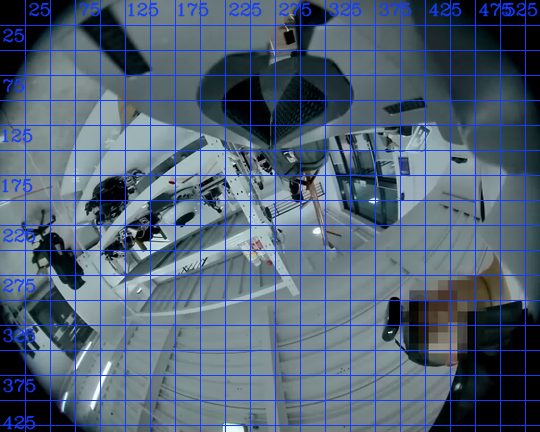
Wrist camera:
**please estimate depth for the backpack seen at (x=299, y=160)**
Roughly 1.6 ft.

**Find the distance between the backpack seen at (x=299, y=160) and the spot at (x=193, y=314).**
Roughly 9.6 ft.

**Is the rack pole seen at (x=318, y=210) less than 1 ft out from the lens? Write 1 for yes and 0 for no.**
0

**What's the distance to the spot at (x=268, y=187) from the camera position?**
Roughly 17.6 ft.

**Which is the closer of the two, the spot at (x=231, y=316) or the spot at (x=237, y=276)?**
The spot at (x=237, y=276).

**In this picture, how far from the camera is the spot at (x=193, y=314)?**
Roughly 6.0 ft.

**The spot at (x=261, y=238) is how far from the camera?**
Roughly 2.0 ft.

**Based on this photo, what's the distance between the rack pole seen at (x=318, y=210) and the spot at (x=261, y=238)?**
Roughly 1.1 ft.

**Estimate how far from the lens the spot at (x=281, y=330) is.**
Roughly 3.9 ft.

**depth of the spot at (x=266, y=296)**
Roughly 5.8 ft.

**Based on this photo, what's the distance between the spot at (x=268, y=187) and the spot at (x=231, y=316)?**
Roughly 15.3 ft.

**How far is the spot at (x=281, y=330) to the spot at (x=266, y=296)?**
Roughly 2.0 ft.

